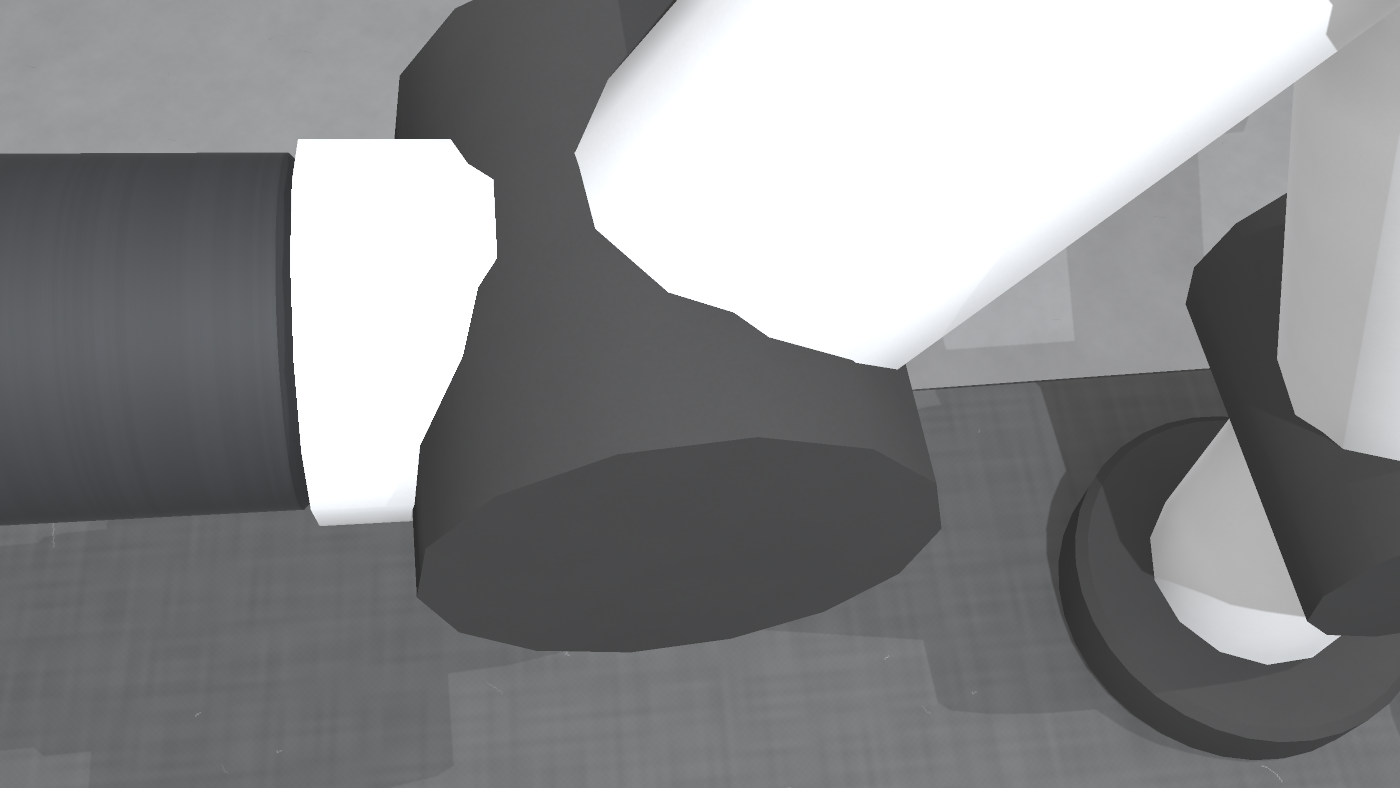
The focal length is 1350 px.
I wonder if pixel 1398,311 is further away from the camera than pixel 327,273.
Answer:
Yes.
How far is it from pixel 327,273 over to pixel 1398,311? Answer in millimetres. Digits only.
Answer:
227
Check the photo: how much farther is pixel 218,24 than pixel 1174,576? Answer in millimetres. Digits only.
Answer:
1244
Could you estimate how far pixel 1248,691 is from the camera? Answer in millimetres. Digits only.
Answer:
503
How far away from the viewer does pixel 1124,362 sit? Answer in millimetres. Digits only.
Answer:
1522
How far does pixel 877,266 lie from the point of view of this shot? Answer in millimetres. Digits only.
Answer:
220
